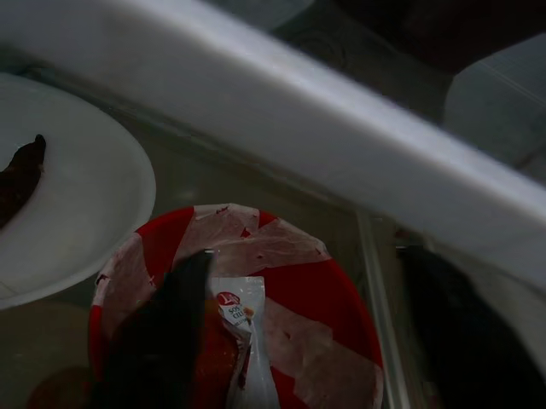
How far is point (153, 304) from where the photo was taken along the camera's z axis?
0.079 metres

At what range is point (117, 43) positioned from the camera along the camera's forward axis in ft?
0.312

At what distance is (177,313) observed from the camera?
0.081 meters

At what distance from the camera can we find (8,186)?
10.61 inches

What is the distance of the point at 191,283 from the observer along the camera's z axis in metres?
0.091

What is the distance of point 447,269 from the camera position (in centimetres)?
8.6

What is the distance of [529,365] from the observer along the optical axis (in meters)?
0.064
